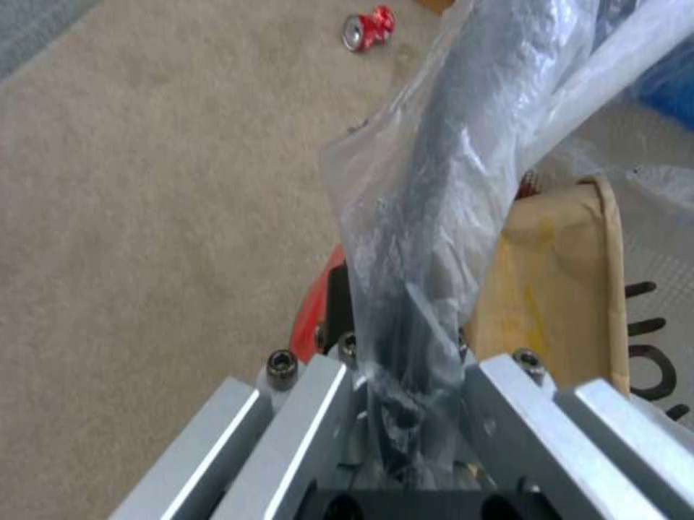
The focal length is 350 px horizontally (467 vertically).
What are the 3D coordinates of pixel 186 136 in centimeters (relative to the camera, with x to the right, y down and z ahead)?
(-23.9, -13.6, 52.4)

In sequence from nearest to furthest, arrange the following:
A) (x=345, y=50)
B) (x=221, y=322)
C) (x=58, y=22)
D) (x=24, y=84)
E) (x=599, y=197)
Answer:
(x=599, y=197) → (x=221, y=322) → (x=24, y=84) → (x=58, y=22) → (x=345, y=50)

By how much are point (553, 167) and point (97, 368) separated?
0.41 meters

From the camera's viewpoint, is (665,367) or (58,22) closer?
(665,367)

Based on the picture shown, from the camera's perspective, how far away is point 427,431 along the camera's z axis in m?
0.09

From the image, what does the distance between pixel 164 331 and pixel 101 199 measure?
0.16 metres

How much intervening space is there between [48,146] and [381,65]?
607 mm

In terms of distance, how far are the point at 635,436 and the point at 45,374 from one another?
44.3cm

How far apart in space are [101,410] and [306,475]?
14.29 inches

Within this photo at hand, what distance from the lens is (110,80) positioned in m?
0.53

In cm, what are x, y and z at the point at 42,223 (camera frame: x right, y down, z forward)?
(-35.0, -3.0, 40.2)

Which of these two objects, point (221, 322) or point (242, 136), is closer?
point (221, 322)

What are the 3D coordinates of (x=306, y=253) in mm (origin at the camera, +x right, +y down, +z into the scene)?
(-56, -5, 496)

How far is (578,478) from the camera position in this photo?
0.195 feet

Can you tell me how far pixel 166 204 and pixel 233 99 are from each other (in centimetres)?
20.0

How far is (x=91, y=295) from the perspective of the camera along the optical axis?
38.3cm

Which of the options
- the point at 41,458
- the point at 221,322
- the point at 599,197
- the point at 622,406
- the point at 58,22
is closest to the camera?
the point at 622,406

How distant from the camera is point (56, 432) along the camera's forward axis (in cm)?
32.1

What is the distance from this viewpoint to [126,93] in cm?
52.7

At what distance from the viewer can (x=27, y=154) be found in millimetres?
434

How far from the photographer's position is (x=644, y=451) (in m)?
0.07

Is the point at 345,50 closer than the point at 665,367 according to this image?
No

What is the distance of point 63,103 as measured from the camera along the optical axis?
484 mm
